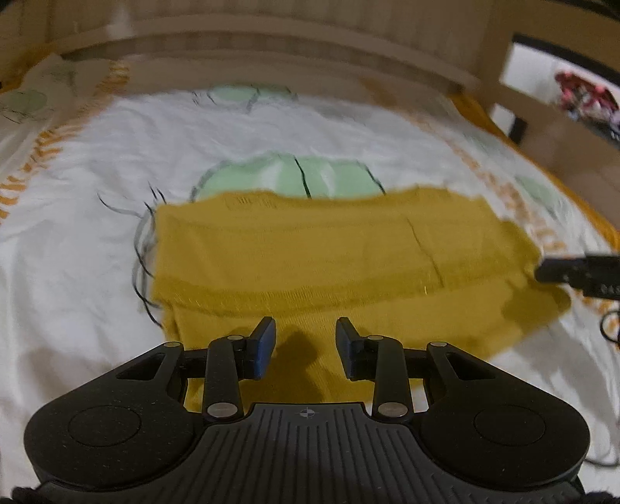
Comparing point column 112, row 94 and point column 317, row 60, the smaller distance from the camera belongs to point column 112, row 94.
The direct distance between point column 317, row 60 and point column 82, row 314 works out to 1.016 meters.
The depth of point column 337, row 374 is 0.161 meters.
